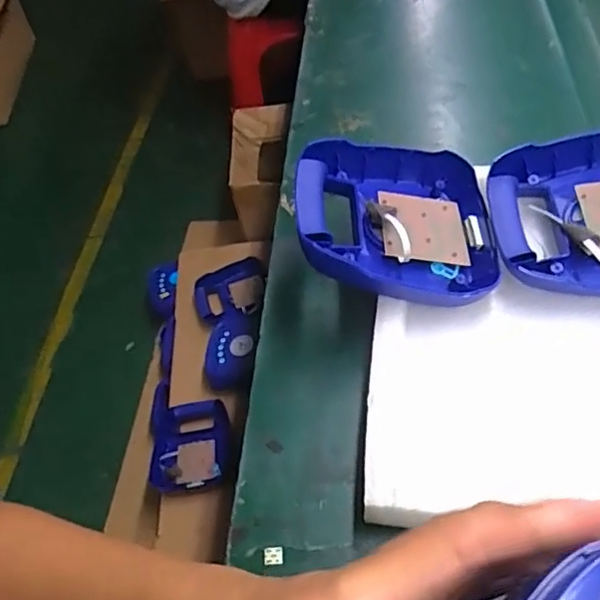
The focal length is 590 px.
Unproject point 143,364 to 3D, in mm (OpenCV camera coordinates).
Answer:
(-392, 160, 1468)

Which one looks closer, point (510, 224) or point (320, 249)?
point (320, 249)

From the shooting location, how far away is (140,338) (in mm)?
1506

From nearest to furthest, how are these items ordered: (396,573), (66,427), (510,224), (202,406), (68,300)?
(396,573)
(510,224)
(202,406)
(66,427)
(68,300)

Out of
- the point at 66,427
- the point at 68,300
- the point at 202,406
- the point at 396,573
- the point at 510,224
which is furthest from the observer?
the point at 68,300

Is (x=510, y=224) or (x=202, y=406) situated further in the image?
(x=202, y=406)

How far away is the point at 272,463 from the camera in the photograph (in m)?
0.465

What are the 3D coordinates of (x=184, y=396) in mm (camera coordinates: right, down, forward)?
(-236, 198, 1209)

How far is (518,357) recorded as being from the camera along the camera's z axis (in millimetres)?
509

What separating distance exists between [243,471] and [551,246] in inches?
13.31

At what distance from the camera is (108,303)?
1.784 meters

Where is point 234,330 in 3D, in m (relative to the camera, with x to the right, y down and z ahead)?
(-0.142, 0.066, 1.280)

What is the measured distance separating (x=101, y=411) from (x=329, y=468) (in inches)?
43.53

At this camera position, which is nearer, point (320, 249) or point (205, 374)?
point (320, 249)

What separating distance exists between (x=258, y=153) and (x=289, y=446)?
121.8 cm

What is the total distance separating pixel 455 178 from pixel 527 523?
0.431 metres

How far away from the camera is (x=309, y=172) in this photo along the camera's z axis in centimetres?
51.2

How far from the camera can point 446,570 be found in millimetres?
198

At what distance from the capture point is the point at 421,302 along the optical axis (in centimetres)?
49.7

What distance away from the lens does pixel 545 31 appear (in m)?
0.807

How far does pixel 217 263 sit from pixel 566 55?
2.849 feet

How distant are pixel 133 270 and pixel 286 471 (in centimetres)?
152.8

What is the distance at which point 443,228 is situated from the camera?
0.537m
